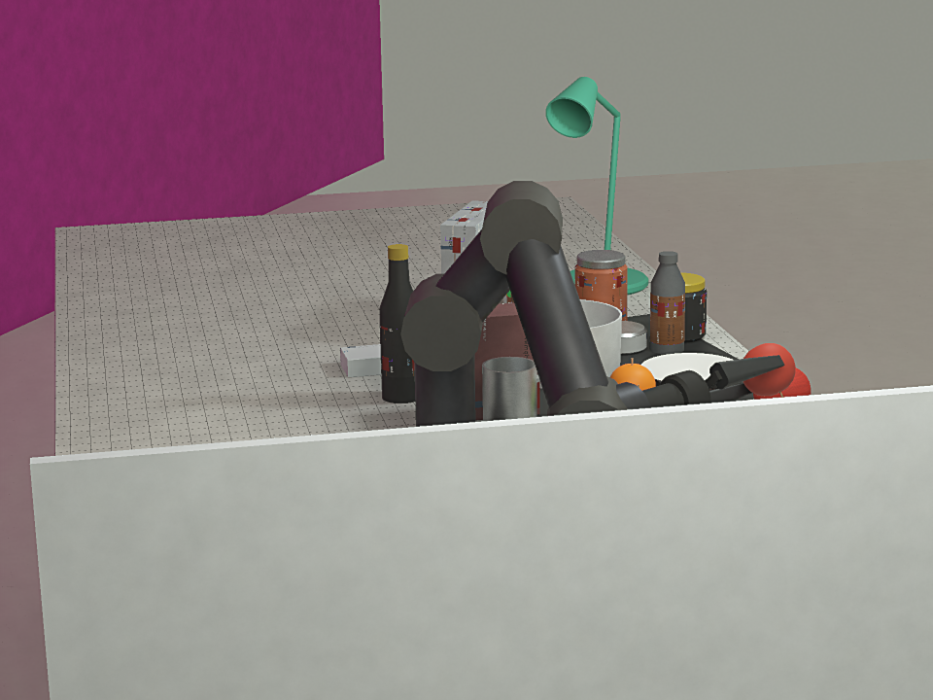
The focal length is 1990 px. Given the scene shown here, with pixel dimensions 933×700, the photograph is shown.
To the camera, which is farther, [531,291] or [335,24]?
[335,24]

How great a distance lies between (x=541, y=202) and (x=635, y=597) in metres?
0.530

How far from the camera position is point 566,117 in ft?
11.012

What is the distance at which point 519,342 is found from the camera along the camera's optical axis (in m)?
2.841

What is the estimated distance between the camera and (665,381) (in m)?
2.543

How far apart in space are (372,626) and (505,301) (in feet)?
3.676

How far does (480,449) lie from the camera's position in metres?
2.233

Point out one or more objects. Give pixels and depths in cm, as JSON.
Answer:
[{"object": "jar", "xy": [603, 278], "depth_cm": 324.5}]

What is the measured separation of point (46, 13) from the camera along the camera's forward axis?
582.9 centimetres

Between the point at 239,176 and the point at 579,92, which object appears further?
the point at 239,176

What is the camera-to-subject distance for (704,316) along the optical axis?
321.4 cm

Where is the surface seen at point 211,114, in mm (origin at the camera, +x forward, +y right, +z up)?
(6786, -868, 802)

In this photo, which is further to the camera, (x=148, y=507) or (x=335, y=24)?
(x=335, y=24)

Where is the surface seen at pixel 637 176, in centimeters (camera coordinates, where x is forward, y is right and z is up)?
(773.5, 66.2, 67.3)

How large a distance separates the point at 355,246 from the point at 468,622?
1676 millimetres

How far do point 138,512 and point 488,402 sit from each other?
0.697 m

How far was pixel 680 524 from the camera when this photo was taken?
230.8cm

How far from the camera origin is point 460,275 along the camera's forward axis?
2.585 m
